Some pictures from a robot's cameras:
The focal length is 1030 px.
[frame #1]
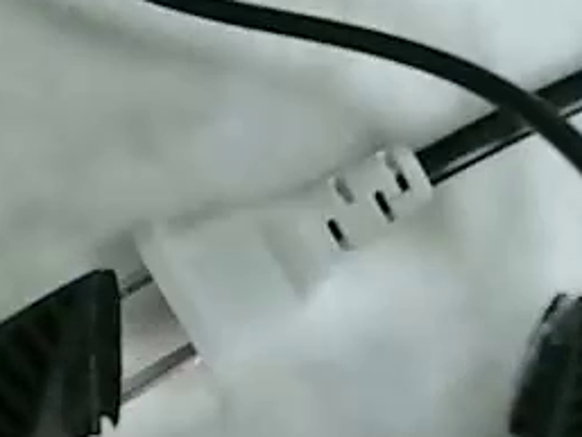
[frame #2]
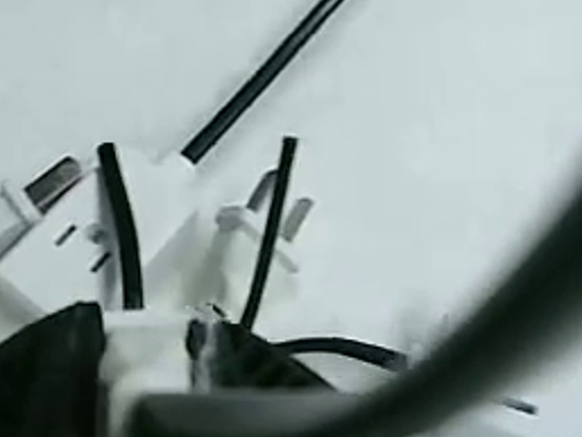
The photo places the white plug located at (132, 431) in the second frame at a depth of 0.11 metres.
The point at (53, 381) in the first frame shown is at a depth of 0.11 metres.
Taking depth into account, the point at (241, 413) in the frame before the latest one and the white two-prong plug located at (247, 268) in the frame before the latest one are 0.02 metres apart.
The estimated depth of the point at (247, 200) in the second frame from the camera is 0.27 metres.
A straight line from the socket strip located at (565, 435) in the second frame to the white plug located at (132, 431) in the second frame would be 0.13 metres long.
